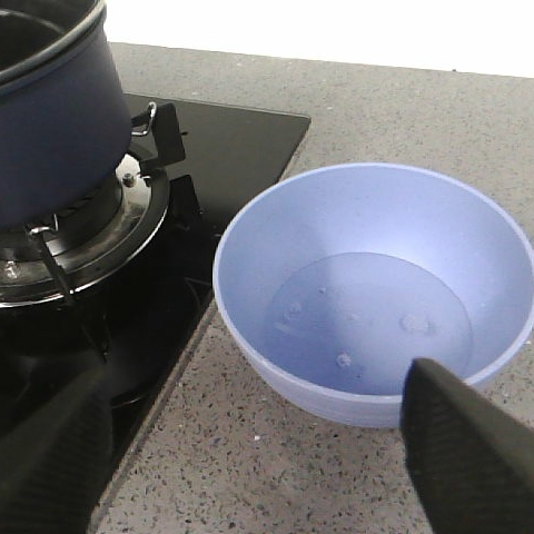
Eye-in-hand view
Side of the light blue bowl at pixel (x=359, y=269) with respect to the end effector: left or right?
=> Pretty sure it's right.
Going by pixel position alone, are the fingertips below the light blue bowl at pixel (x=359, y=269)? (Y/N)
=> Y.
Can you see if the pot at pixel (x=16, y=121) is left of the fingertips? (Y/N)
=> Y
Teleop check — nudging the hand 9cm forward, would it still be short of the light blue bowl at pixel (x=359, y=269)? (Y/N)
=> Y
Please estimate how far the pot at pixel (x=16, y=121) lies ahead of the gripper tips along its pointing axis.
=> 18.0cm more.
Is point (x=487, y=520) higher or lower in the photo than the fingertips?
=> In the photo, point (x=487, y=520) appears lower than the fingertips.
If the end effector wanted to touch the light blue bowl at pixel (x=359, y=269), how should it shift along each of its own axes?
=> The gripper should go 6.3cm to the right, 5.2cm down and 20.3cm forward.
